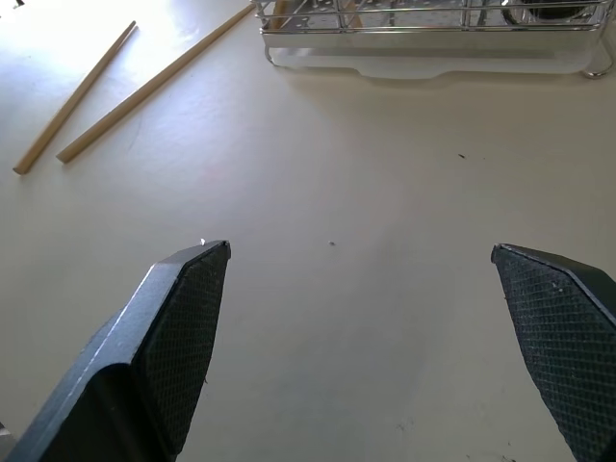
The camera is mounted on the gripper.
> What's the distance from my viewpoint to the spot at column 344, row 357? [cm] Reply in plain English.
The spot at column 344, row 357 lies at roughly 14.0 centimeters from the camera.
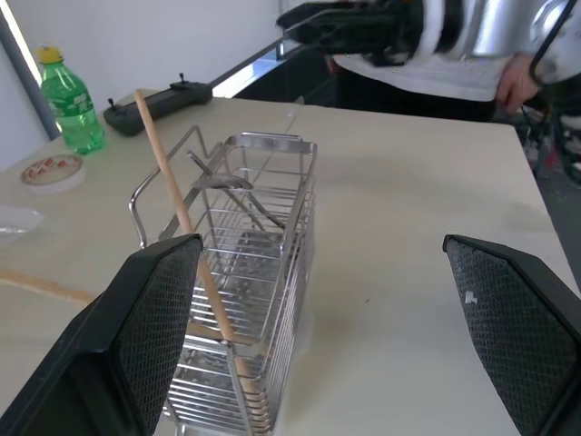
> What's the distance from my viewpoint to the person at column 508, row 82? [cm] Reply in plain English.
The person at column 508, row 82 lies at roughly 85.7 centimeters from the camera.
